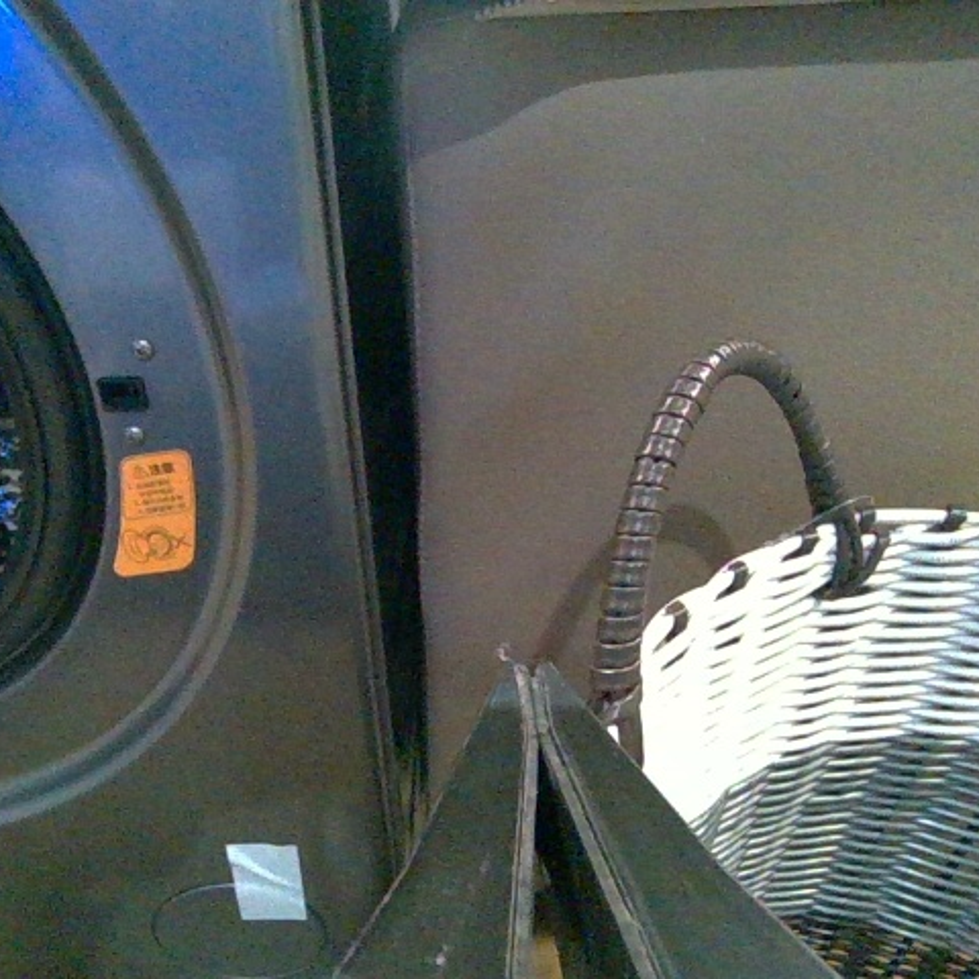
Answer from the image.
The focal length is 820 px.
Left or right: which way must the jaws travel to line up with the white-grey woven basket seen at <888, 696>? Right
how far till the fingertips are even with the white-grey woven basket seen at <888, 696> Approximately 18.6 cm
Going by the picture from the wrist, should the gripper shift up or shift down to point at the white-grey woven basket seen at <888, 696>? Down
